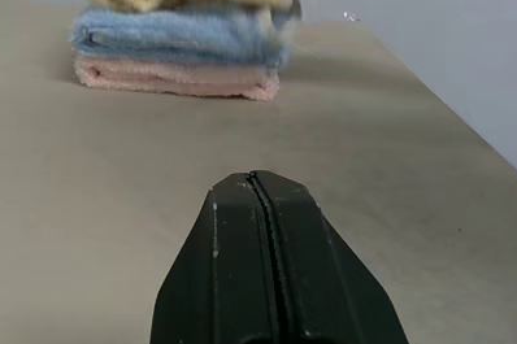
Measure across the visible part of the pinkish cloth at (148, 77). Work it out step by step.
Real span ≈ 14.6 cm
Edge pixels: (77, 74), (278, 84)
Span in the image = √((278 − 77)² + (84 − 74)²) = 201 px
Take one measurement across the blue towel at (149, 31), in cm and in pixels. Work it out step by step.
Real span ≈ 14.2 cm
Edge pixels: (73, 28), (286, 37)
Span in the image = √((286 − 73)² + (37 − 28)²) = 213 px
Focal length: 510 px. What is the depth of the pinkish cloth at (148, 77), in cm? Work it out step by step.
Distance from the camera = focal length × real span / span in the image = 510 × 14.6 / 201 = 37.0 cm
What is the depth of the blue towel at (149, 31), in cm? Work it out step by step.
Distance from the camera = focal length × real span / span in the image = 510 × 14.2 / 213 = 34.0 cm
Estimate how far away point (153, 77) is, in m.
0.37
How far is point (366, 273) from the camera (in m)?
0.07
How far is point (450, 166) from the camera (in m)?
0.30
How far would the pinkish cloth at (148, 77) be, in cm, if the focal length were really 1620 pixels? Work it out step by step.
Distance from the camera = focal length × real span / span in the image = 1620 × 14.6 / 201 = 117.7 cm
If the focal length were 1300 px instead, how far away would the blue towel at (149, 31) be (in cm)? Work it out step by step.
Distance from the camera = focal length × real span / span in the image = 1300 × 14.2 / 213 = 86.7 cm
